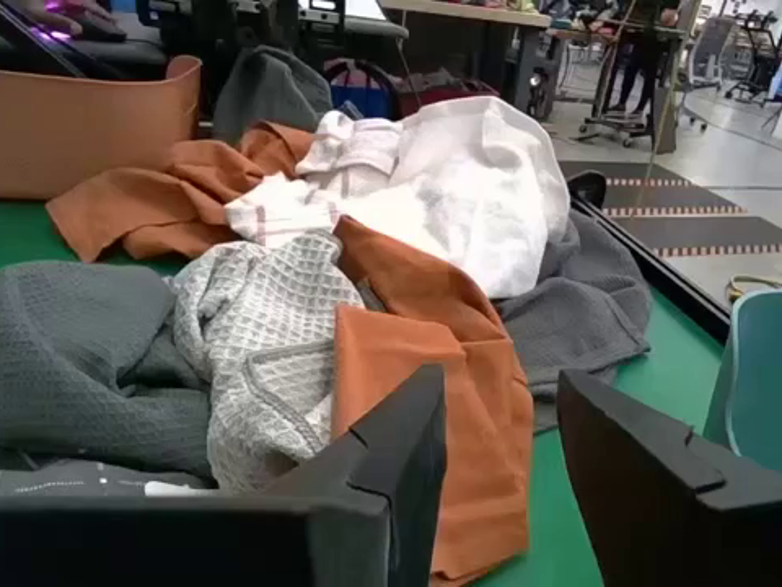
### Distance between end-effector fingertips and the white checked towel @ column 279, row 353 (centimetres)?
18.6

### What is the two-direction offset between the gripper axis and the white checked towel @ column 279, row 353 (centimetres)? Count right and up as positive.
[-10.0, -6.5]

